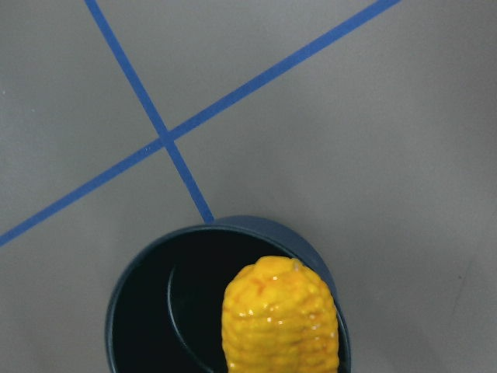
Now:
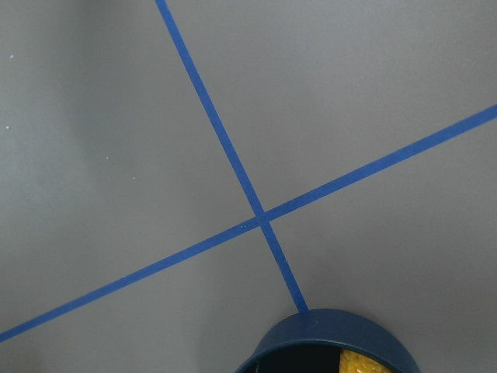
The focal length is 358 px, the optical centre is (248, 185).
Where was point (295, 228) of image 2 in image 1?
[200, 145]
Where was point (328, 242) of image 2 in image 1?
[233, 155]
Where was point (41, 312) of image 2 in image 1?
out of view
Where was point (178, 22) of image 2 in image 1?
out of view
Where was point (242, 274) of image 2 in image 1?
[150, 199]
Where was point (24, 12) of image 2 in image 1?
out of view
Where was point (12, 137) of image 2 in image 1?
out of view
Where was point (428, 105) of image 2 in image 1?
out of view
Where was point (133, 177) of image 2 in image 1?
[32, 110]
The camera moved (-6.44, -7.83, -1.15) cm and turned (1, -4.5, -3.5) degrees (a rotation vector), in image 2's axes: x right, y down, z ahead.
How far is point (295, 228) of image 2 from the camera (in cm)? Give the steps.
Match in image 1: (200, 145)
Lens distortion: small
Without the rotation = (200, 145) rotated by (-1, 4.5, 3.5) degrees = (231, 150)
Disparity in y = 150 - 228 = -78 px
Pixels from centre = 150 - 185 = -35 px
Depth = (focal length × move down - pixels from centre × move ahead) / disparity = (358 × (-7.83) - (-35) × (-1.15)) / (-78) = (-2803.14 - 40.25) / (-78) = -2843.39 / (-78) = 36.5 cm
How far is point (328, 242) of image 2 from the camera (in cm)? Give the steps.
Match in image 1: (233, 155)
Lens distortion: small
Without the rotation = (233, 155) rotated by (-1, 4.5, 3.5) degrees = (263, 161)
Disparity in y = 161 - 242 = -81 px
Pixels from centre = 161 - 185 = -24 px
Depth = (focal length × move down - pixels from centre × move ahead) / disparity = (358 × (-7.83) - (-24) × (-1.15)) / (-81) = (-2803.14 - 27.6) / (-81) = -2830.74 / (-81) = 34.9 cm
